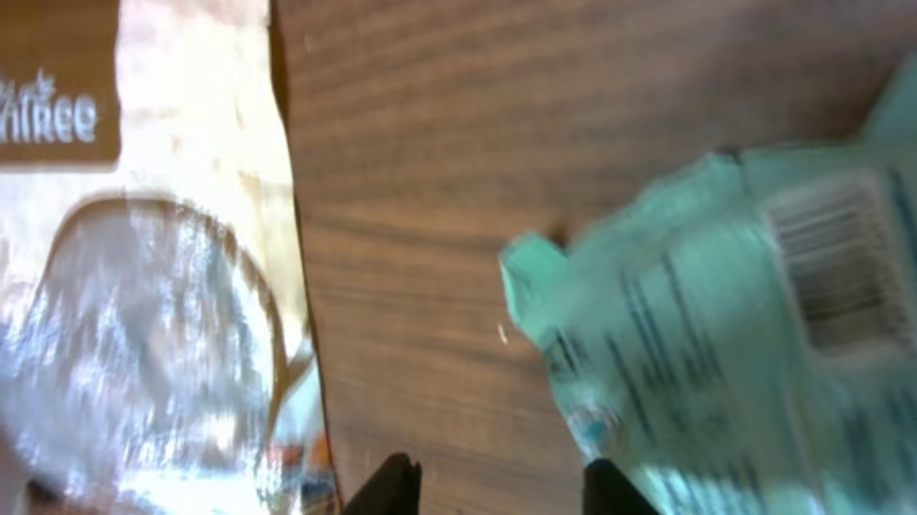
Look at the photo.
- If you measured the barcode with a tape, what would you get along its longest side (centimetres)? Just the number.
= 2.8
